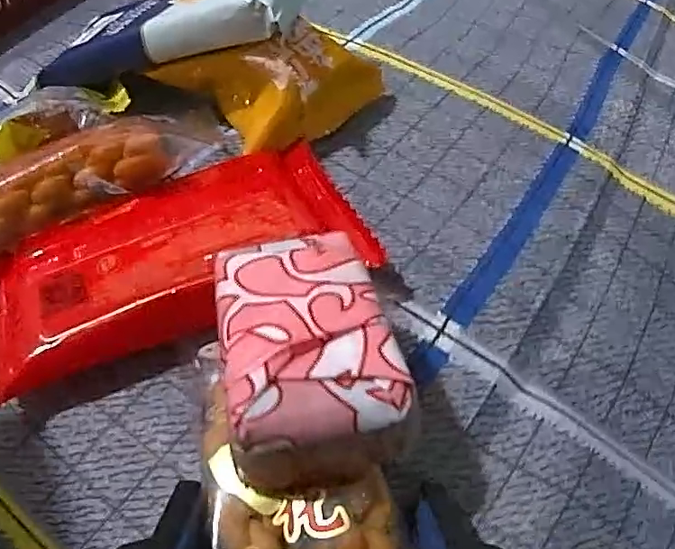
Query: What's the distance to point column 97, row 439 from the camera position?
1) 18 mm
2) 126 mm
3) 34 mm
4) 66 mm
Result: 2
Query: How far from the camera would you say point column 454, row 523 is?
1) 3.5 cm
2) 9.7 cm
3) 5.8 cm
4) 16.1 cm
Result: 2
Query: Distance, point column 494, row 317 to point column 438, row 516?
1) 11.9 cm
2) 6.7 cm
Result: 2
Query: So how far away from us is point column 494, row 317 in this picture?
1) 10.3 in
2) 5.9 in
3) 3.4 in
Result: 2
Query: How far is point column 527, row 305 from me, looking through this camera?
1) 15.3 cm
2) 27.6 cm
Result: 1
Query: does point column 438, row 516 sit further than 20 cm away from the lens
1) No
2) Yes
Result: 1
